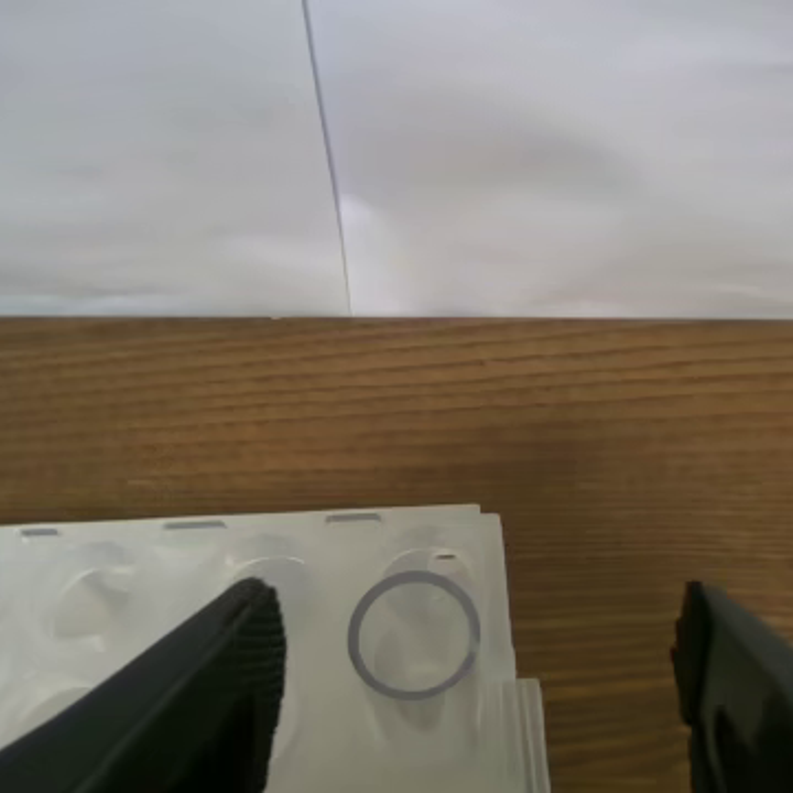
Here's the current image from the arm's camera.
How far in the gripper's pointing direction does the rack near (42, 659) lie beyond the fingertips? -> ~0.7 inches.
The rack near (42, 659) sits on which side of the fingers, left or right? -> Left.
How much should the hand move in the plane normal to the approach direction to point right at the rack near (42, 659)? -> 3.1 inches to the left, then 1.2 inches down.
